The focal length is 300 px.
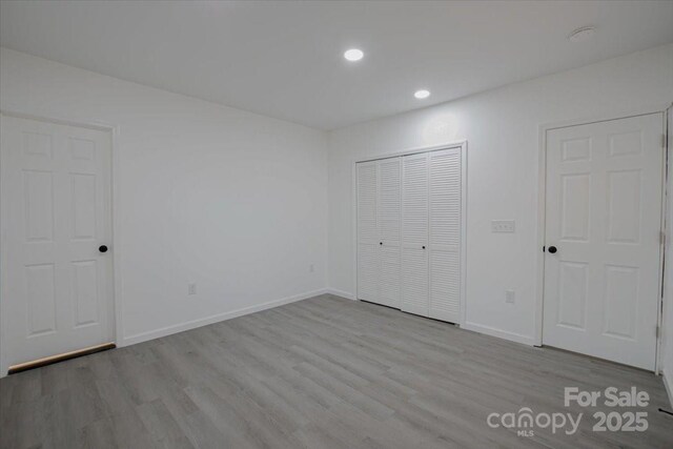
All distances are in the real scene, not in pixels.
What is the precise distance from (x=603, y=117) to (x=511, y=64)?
36.4 inches

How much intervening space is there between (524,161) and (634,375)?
205 centimetres

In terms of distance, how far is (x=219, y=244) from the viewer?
3783mm

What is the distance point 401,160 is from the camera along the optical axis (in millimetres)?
4109

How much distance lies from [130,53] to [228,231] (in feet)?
6.78

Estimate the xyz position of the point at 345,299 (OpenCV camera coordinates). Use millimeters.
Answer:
(142, 1184, 4777)

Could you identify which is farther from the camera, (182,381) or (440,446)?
(182,381)

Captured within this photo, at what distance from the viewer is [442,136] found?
145 inches

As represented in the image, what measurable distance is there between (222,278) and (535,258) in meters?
3.55

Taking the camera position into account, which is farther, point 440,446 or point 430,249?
point 430,249

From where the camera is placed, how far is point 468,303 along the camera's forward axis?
3.49 metres

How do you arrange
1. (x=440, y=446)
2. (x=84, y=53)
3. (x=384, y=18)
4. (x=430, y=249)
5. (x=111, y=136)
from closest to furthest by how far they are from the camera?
(x=440, y=446) → (x=384, y=18) → (x=84, y=53) → (x=111, y=136) → (x=430, y=249)

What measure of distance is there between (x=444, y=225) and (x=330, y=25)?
2.50 m

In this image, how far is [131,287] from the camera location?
3.12 m

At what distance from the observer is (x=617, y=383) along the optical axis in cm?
236

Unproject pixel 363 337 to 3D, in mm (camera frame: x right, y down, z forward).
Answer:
(292, 1227, 3285)

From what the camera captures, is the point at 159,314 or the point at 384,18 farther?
the point at 159,314

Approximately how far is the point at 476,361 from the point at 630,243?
166 centimetres

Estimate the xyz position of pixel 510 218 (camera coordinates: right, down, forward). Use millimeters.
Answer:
(1845, -67, 3193)

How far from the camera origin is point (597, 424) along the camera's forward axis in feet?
6.32

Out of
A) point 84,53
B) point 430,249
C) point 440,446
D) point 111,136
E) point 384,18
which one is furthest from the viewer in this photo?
point 430,249

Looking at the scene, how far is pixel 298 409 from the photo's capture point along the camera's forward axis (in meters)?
2.08

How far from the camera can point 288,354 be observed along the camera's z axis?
2.88m
